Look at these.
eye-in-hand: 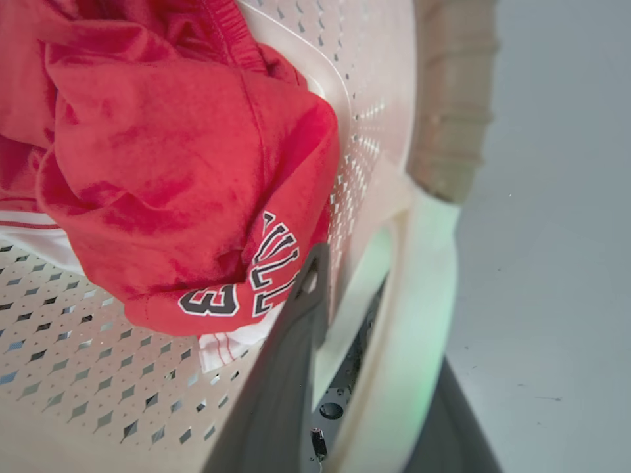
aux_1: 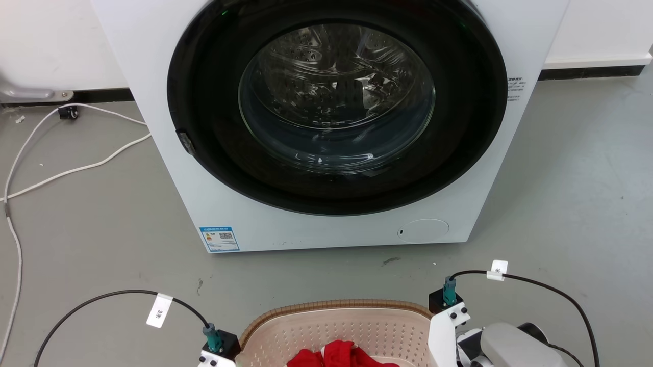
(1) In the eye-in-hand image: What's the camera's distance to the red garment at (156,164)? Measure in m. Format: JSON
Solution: {"result_m": 0.122}
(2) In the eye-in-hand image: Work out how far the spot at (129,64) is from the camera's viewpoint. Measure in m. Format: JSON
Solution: {"result_m": 0.113}
